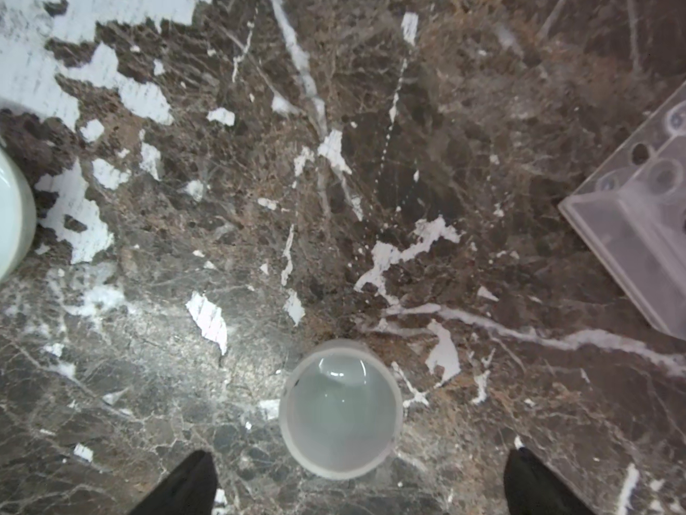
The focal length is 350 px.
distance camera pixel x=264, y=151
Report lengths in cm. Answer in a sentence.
Along the camera's viewing axis, pixel x=264, y=151 is 15.2 cm out.
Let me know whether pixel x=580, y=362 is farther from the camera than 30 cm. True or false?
False.
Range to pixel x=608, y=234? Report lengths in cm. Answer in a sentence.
From the viewpoint of this photo, pixel x=608, y=234 is 13.6 cm away.
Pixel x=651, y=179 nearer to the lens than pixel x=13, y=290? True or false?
True.
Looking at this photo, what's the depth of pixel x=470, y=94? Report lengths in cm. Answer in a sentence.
The camera's distance to pixel x=470, y=94 comes out to 14.9 cm.
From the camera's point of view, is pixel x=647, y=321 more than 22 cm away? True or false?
False.
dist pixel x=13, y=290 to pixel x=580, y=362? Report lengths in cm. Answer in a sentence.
In the real scene, pixel x=13, y=290 and pixel x=580, y=362 are separated by 25.7 cm, point to point.
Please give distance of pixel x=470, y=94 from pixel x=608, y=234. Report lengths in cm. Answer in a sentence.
A straight line from pixel x=470, y=94 to pixel x=608, y=234 would be 7.8 cm long.
